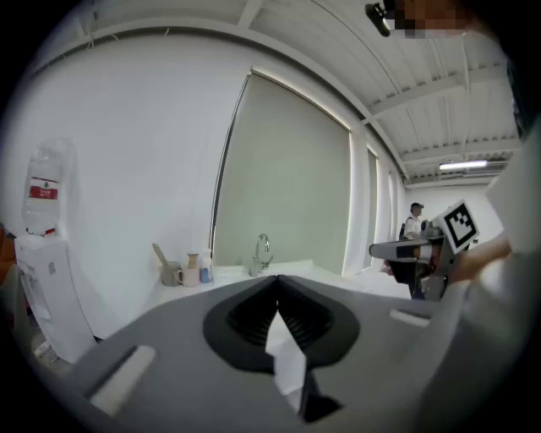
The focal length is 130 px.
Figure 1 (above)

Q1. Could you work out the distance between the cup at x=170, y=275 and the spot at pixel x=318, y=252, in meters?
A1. around 1.18 metres

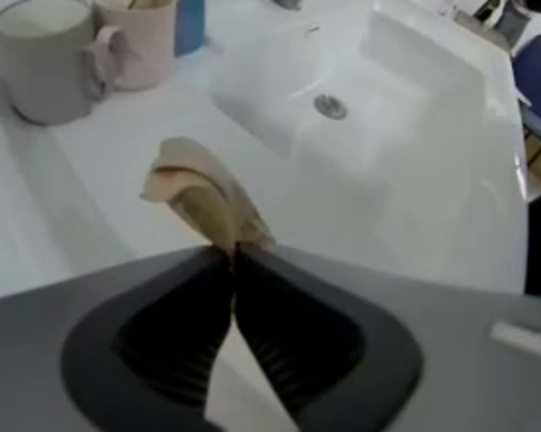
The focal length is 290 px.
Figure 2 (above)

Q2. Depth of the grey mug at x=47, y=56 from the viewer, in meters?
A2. around 0.15 metres

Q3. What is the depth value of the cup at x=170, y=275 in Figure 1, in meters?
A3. around 0.42 metres

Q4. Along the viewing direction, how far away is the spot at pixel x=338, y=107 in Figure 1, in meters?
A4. around 1.23 metres

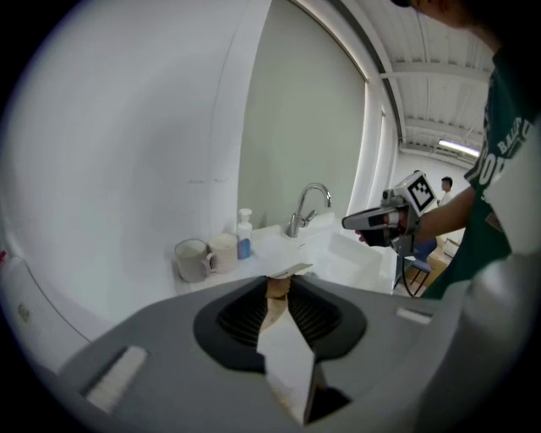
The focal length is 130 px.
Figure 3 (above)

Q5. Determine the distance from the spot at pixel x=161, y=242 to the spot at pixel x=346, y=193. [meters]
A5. around 1.59 metres

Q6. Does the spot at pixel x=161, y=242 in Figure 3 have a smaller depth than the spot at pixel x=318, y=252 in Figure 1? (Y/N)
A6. Y

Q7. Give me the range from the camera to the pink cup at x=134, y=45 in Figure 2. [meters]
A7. around 0.20 metres

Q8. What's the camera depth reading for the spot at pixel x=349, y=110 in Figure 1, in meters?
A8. around 1.33 metres

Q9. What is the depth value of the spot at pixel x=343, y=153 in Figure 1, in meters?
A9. around 1.42 metres

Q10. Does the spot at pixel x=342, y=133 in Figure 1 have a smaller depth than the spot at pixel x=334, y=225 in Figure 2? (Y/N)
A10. N

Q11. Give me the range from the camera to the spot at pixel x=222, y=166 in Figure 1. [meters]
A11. around 0.78 metres

